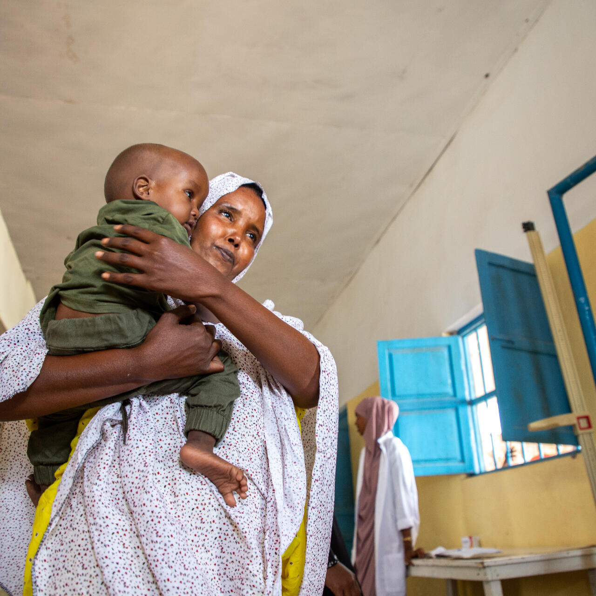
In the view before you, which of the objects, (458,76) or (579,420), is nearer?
(579,420)

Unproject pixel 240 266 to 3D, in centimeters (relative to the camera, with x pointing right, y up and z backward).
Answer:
(-15, 8, -145)

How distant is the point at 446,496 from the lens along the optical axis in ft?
15.7

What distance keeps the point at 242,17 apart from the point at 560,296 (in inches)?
115

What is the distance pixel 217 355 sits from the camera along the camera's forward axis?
1080mm

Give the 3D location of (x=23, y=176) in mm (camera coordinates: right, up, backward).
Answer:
(-2702, 1198, -5551)

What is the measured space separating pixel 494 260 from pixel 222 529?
3.02 meters

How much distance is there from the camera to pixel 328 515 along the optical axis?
3.43 feet

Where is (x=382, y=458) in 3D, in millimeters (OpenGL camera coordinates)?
(688, -1306, -4590)

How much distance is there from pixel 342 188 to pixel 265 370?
5.04 m

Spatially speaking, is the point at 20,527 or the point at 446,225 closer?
the point at 20,527

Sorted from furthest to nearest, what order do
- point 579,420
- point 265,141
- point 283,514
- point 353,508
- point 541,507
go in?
point 353,508 → point 265,141 → point 541,507 → point 579,420 → point 283,514

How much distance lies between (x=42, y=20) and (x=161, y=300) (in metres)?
3.83

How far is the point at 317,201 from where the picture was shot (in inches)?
243

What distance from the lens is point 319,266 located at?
7594mm

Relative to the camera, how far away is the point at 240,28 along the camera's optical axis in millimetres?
4156

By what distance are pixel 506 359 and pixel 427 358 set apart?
169cm

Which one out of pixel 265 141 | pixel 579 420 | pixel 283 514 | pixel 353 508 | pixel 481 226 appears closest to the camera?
pixel 283 514

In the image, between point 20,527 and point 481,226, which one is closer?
point 20,527

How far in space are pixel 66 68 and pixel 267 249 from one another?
10.4ft

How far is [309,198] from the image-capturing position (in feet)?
20.1

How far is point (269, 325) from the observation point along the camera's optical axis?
99 centimetres

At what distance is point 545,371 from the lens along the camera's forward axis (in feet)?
10.7
